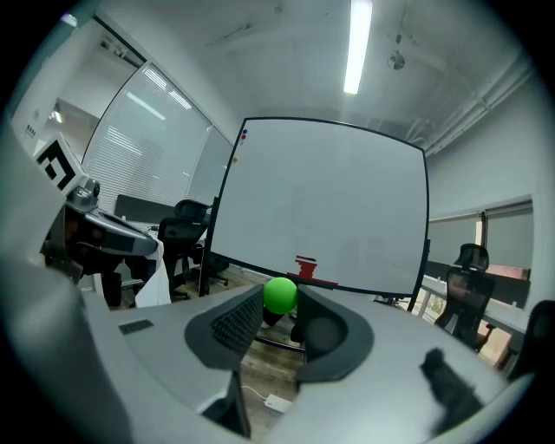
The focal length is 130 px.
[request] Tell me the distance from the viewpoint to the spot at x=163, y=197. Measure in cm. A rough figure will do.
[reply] approx. 134 centimeters
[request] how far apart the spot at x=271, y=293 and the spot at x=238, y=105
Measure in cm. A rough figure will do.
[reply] approx. 324 centimeters
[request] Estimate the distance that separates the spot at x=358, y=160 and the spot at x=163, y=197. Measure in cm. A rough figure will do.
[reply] approx. 204 centimeters
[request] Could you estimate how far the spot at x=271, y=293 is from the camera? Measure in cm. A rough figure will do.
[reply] approx. 11 centimeters
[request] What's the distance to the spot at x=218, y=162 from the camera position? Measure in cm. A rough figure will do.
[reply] approx. 213 centimeters
